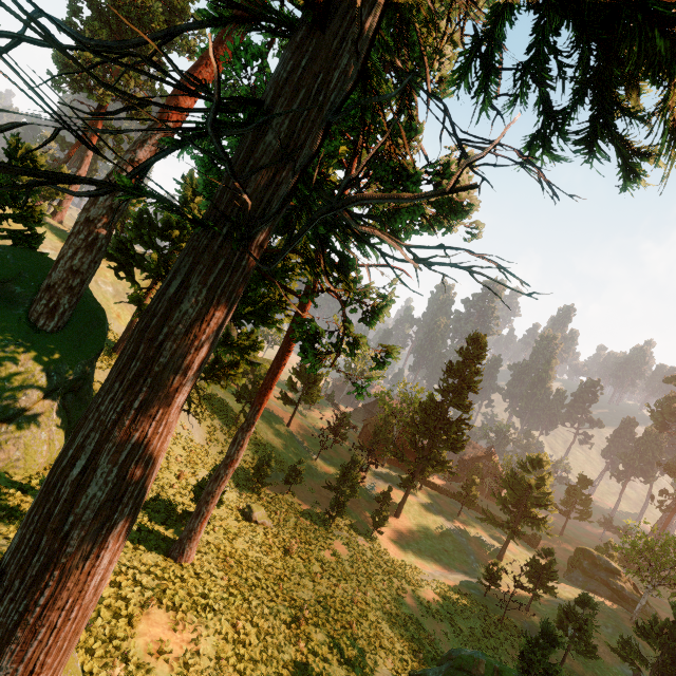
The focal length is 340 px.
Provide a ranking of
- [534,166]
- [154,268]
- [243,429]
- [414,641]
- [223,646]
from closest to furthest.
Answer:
1. [534,166]
2. [223,646]
3. [243,429]
4. [414,641]
5. [154,268]

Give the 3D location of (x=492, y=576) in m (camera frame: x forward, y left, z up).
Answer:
(31.42, -14.39, -22.14)

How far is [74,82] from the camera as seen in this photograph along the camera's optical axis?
37.8 m

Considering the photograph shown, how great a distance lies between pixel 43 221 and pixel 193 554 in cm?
4001

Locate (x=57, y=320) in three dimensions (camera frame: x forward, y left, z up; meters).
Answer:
(16.09, 13.35, 0.83)

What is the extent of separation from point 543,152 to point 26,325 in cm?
2143

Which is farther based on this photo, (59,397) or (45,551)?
(59,397)

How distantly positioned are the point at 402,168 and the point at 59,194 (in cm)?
4289

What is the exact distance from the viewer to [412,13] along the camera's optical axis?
25.9 feet

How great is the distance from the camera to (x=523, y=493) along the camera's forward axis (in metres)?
42.2

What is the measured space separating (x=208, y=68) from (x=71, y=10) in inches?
1666

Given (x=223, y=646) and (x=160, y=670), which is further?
(x=223, y=646)

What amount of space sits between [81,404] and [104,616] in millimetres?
10849

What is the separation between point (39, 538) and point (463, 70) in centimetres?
1290

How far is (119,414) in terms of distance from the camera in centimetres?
571

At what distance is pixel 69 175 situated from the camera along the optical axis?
420 centimetres

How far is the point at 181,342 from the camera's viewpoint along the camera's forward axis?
5.94 meters

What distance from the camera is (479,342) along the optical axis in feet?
131

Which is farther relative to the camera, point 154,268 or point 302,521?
point 302,521

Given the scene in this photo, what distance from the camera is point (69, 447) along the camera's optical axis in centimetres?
573

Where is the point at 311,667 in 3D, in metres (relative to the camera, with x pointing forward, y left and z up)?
(12.83, 1.02, -12.49)

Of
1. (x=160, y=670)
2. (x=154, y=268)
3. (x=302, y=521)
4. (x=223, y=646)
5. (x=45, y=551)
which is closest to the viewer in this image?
(x=45, y=551)

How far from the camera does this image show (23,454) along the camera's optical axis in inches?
537
